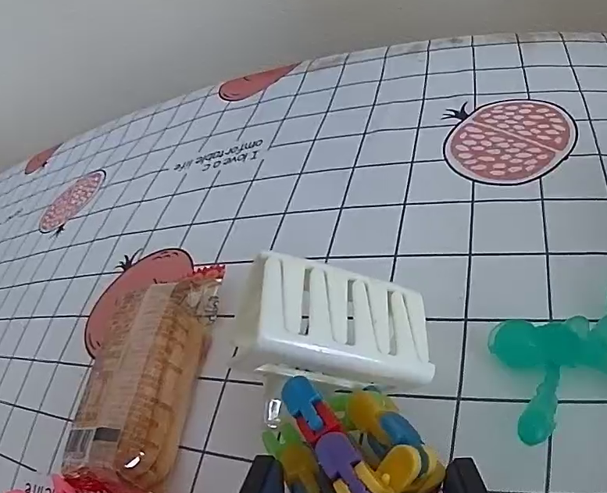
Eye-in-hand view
<question>Distance from camera to the surface at (141, 239): does it exceed 4.3 inches?</question>
<answer>Yes.</answer>
<question>From this vantage point, how far off is the surface at (137, 391)?</question>
<answer>About 6.1 inches.</answer>
<question>depth of the surface at (584, 11)</question>
<answer>About 11.9 inches.</answer>
<question>How far away does the surface at (208, 478) sit from the point where this was shot?</question>
<answer>About 5.9 inches.</answer>
<question>Work out whether the surface at (237, 148) or the surface at (511, 74) is the more distant one.</question>
<answer>The surface at (237, 148).</answer>
<question>From the surface at (584, 11), how far is the surface at (208, 478)?</question>
<answer>About 15.8 inches.</answer>
